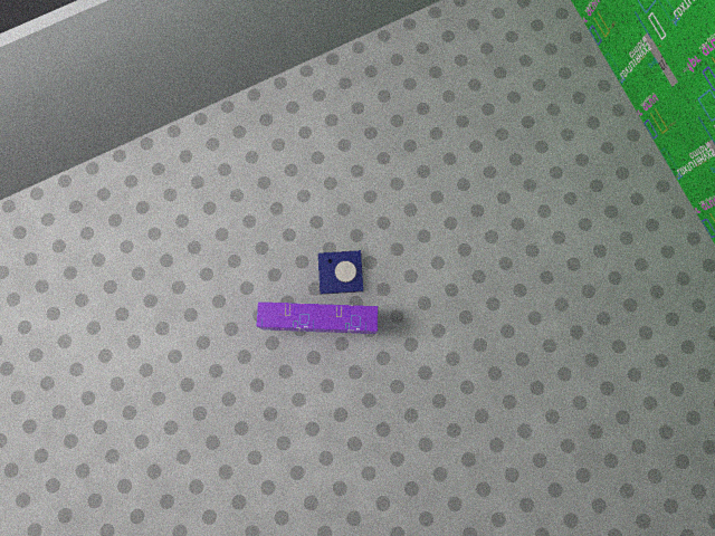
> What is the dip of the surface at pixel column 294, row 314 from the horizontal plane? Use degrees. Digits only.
0
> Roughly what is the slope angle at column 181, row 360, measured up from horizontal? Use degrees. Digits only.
0
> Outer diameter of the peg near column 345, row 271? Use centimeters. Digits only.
3
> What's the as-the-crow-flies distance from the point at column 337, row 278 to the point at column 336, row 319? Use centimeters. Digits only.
9
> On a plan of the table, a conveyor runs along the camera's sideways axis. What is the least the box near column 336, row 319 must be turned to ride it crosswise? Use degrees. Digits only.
88
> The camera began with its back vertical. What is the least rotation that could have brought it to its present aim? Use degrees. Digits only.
81
